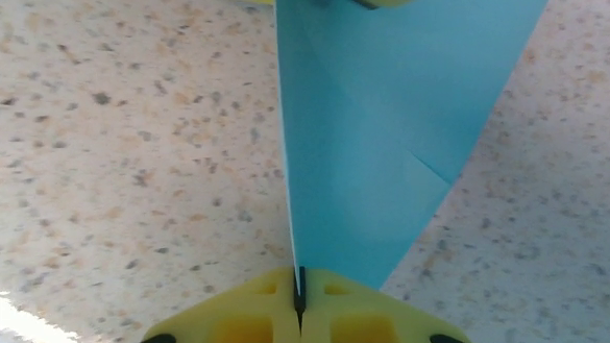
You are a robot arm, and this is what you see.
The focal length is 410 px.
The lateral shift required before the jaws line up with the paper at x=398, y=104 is 3 cm to the right.
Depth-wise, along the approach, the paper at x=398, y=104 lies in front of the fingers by 4 cm.
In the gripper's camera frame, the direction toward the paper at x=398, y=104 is up.
